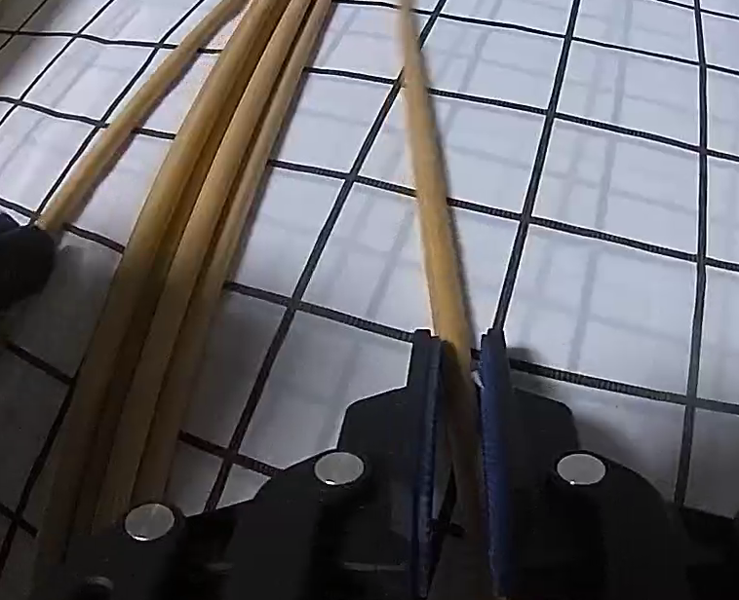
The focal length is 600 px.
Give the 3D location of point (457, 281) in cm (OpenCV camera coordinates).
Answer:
(2.1, -0.4, 14.1)

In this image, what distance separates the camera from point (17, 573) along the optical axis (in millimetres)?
116

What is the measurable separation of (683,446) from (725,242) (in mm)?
58

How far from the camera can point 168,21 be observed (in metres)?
0.206

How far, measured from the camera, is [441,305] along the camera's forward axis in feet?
0.451

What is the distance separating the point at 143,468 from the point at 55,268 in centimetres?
6.6

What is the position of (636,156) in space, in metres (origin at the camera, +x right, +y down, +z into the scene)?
(0.074, -0.039, 0.153)

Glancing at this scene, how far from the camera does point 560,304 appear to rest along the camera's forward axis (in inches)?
5.34

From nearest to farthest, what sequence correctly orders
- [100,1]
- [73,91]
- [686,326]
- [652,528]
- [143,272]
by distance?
[652,528] < [686,326] < [143,272] < [73,91] < [100,1]

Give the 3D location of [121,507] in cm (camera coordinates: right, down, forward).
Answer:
(-5.7, 4.8, 12.2)

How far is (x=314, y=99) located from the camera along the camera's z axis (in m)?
0.175

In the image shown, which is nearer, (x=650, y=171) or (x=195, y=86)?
(x=650, y=171)

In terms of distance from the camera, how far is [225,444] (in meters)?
0.129

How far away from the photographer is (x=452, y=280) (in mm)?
141

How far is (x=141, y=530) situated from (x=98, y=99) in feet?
0.548

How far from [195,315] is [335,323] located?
0.115 ft

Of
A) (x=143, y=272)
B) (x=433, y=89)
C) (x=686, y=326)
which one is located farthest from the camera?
(x=433, y=89)

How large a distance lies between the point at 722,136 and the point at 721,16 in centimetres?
7.0

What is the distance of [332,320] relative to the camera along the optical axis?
0.460ft

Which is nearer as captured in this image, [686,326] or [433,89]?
[686,326]

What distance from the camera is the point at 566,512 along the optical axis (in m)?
0.076

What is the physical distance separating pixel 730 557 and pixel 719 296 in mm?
85

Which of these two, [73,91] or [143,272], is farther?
[73,91]
